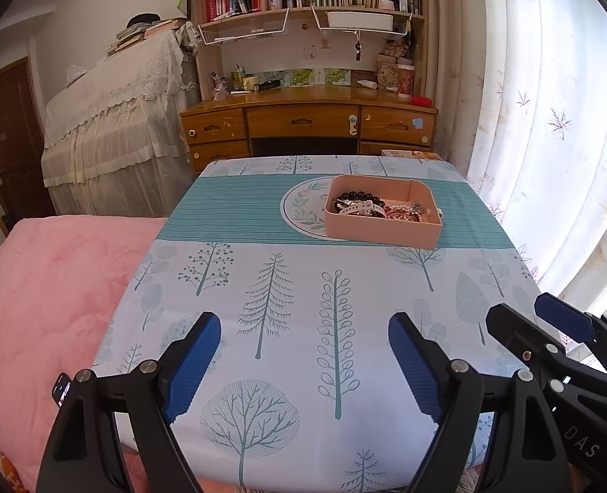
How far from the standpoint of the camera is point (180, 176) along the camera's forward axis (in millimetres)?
1208

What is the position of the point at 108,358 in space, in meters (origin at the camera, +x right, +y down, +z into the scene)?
(-0.263, 0.152, 0.239)

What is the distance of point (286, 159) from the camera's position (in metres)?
0.613

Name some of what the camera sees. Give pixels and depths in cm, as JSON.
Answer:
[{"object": "pink box", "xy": [382, 231], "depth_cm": 35.7}]

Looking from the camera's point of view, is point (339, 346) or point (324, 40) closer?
point (339, 346)

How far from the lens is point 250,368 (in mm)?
245

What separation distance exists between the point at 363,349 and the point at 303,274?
131mm

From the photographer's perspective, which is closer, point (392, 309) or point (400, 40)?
point (392, 309)

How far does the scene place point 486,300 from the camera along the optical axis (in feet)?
0.911

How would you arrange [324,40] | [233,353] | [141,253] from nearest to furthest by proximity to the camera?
[233,353] < [141,253] < [324,40]

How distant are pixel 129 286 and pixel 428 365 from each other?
1.353 ft

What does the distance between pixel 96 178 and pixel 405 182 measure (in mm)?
1658

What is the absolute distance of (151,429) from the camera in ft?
0.148

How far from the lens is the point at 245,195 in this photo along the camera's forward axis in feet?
1.628

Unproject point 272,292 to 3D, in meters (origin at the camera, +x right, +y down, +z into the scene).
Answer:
(-0.040, 0.059, 0.320)

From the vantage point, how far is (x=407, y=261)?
0.345m

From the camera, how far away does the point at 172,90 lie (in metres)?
0.997

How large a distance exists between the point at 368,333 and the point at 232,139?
3.541 feet
